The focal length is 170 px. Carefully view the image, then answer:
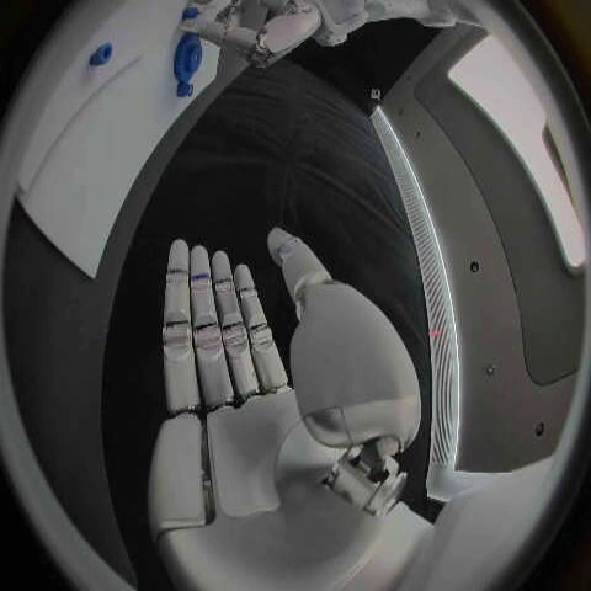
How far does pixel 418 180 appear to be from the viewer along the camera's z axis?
1393mm
